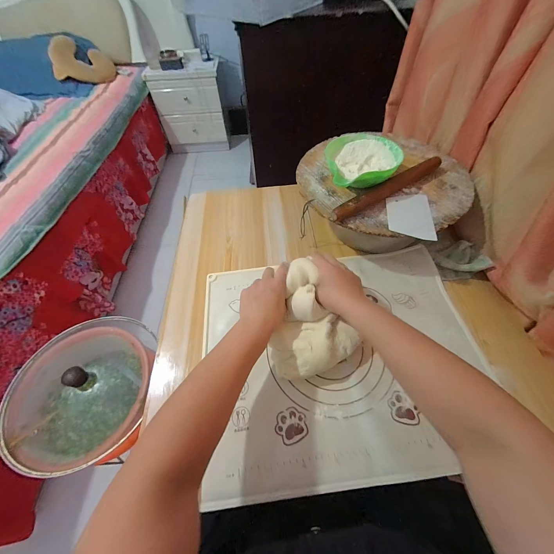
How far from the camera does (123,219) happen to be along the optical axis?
1.224m

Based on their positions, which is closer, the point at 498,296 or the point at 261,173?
the point at 498,296

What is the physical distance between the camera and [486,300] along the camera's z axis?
1.565ft

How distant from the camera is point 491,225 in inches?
19.05

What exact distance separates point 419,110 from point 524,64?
0.961 ft

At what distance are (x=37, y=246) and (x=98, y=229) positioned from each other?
0.277 meters

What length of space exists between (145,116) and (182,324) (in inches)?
64.03

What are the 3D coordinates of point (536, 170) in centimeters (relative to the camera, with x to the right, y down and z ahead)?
(41.8, -17.1, 38.2)

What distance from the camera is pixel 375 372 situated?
1.364ft

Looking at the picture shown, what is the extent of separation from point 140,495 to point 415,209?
0.554m

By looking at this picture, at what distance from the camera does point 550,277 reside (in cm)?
35.4

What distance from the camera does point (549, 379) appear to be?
40.1 cm

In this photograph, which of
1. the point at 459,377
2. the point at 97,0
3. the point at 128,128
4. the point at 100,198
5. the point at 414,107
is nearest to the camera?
the point at 459,377

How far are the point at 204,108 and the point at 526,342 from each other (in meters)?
2.041

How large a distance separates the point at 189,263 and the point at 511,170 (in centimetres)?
67.0

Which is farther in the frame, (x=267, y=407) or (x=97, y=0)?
(x=97, y=0)

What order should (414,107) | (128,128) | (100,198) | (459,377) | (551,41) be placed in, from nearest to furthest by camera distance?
(459,377), (551,41), (414,107), (100,198), (128,128)

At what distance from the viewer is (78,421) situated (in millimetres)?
532

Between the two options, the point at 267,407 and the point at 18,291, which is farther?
the point at 18,291

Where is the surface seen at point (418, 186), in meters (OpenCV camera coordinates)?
(0.295, -0.189, 0.496)

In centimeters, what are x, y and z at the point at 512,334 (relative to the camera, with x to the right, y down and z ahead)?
(44.5, 10.9, 44.7)

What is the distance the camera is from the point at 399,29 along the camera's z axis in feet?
2.183

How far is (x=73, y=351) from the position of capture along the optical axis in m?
0.617
